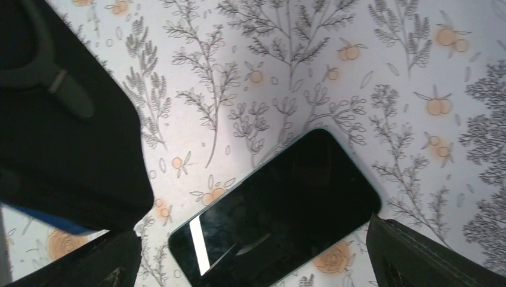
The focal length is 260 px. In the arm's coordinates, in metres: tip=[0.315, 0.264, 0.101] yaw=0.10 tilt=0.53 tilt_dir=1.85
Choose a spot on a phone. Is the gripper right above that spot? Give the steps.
Phone: at (306, 198)
Going straight down, the gripper lands at: (273, 203)
Offset right in the picture ≈ 0.021 m
Offset up in the picture ≈ 0.004 m
Picture right, in the arm's axes = (cos(yaw), sin(yaw)) = (cos(0.10), sin(0.10)) = (0.995, 0.100)
Picture up, in the arm's axes = (-sin(yaw), cos(yaw)) = (-0.100, 0.995)
Move = offset right × picture right + offset up × picture up = 0.021 × (0.995, 0.100) + 0.004 × (-0.100, 0.995) = (0.020, 0.006) m
Target = tip + move = (0.315, 0.264) + (0.020, 0.006) = (0.335, 0.270) m
Length of the move = √(0.020² + 0.006²) = 0.021 m
Lined up (within 0.02 m)? 0.021 ≥ 0.02, so no
